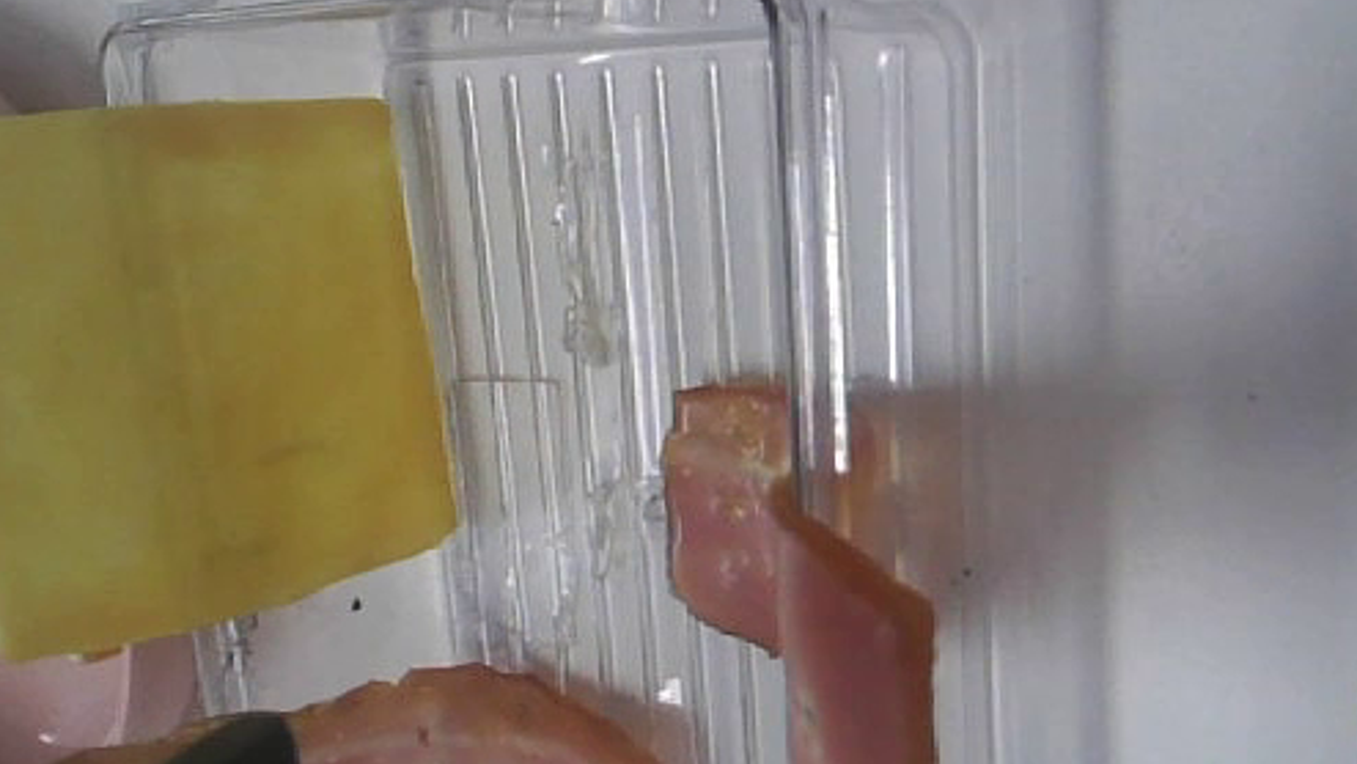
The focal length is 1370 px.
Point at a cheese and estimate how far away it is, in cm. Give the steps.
Position in the image: (182, 339)
Opposite edges: (140, 108), (230, 614)
Apparent span = √((230 − 140)² + (614 − 108)²) = 514 px
True span ≈ 8.5 cm
Depth = focal length × true span / apparent span = 1370 × 8.5 / 514 = 22.7 cm
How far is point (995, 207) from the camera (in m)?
0.201
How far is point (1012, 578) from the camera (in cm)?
21.4
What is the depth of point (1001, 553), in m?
0.214
